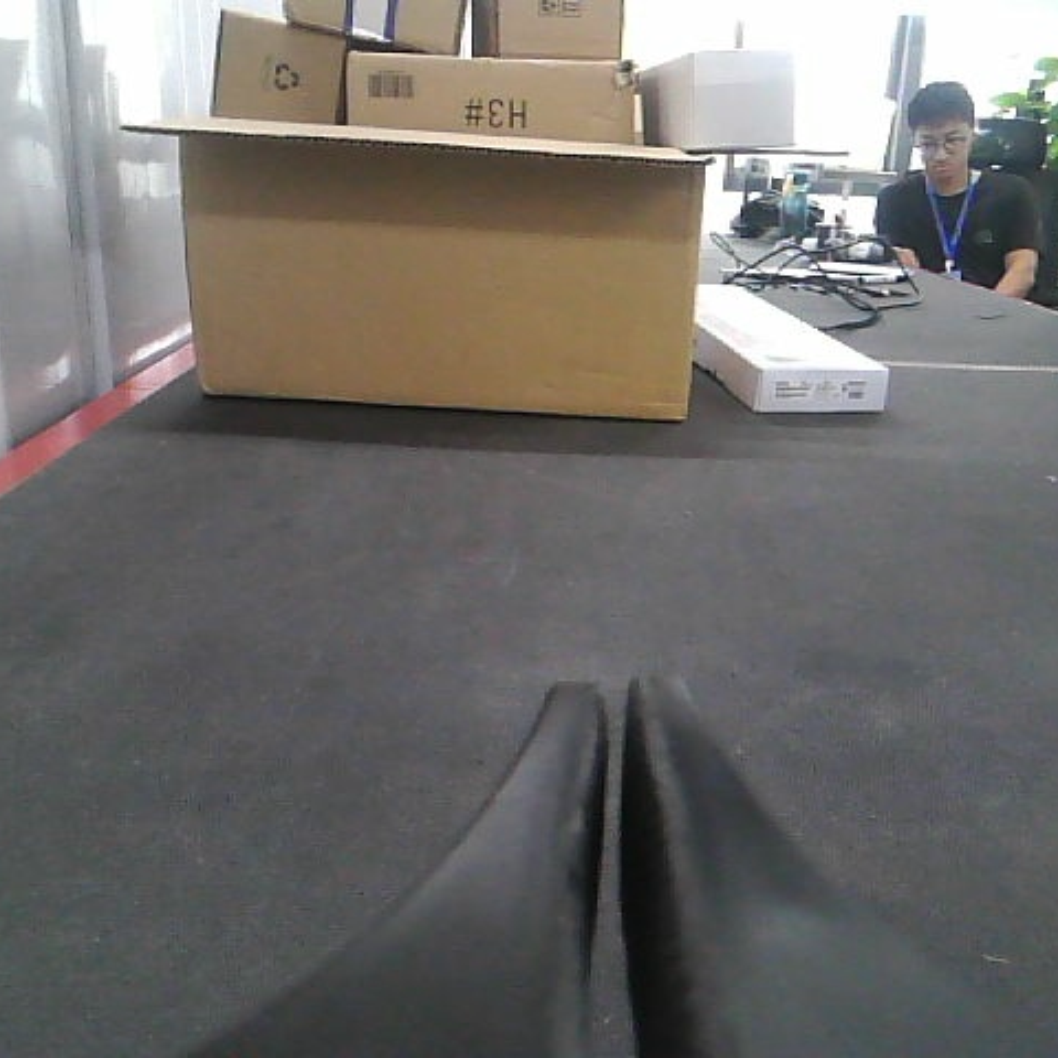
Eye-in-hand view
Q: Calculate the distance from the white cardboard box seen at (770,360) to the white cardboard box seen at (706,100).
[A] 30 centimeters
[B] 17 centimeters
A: A
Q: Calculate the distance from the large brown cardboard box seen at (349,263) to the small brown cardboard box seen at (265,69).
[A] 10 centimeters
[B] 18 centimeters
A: B
